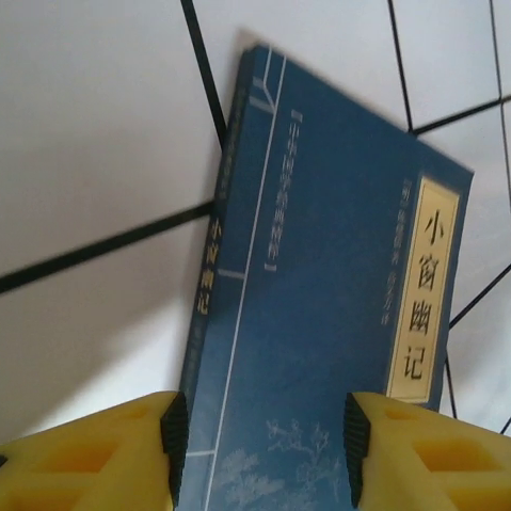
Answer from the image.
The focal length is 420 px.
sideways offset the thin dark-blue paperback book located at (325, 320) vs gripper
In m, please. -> Close to 0.020 m to the right.
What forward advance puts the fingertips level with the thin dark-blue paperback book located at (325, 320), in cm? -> I'd say 4.8 cm.
